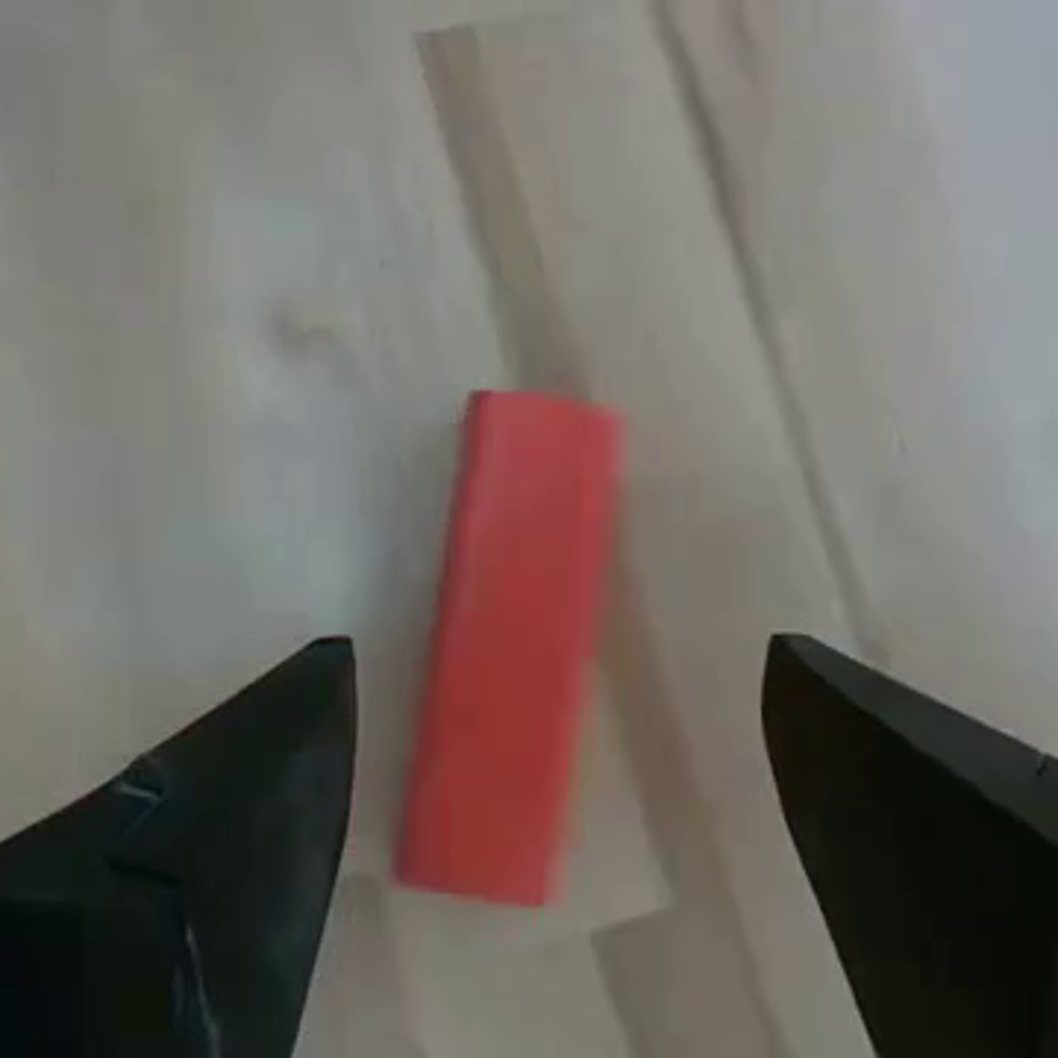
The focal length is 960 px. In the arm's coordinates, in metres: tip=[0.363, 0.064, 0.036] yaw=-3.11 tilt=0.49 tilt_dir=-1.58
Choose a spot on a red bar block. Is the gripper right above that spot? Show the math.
Red bar block: pixel (512, 648)
Spot straight below the gripper: (557, 676)
Error right in the image ≈ -0.007 m
Error up in the image ≈ 0.004 m
Image right, in the arm's axes = (cos(yaw), sin(yaw)) = (cos(-3.11), sin(-3.11)) = (-1.000, -0.032)
Image up, in the arm's axes = (-sin(yaw), cos(yaw)) = (0.032, -1.000)
Move = error right × image right + error up × image up = -0.007 × (-1.000, -0.032) + 0.004 × (0.032, -1.000) = (0.007, -0.004) m
Target = tip + move = (0.363, 0.064) + (0.007, -0.004) = (0.370, 0.060) m
Length of the move = √(0.007² + (-0.004)²) = 0.008 m
Lined up (within 0.02 m)? 0.008 < 0.02, so yes
